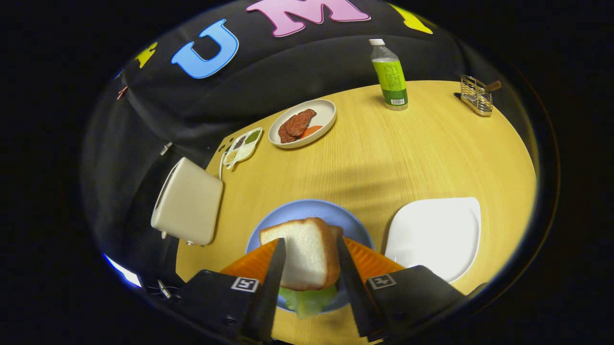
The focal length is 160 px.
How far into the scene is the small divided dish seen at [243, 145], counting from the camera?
48.5 cm
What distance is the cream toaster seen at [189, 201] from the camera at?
27.8 cm
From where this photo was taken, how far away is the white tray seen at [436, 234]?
14.7 cm
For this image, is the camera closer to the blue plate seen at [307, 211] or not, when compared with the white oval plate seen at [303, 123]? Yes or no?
yes
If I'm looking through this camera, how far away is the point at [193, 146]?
76.9 cm
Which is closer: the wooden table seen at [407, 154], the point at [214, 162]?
the wooden table seen at [407, 154]
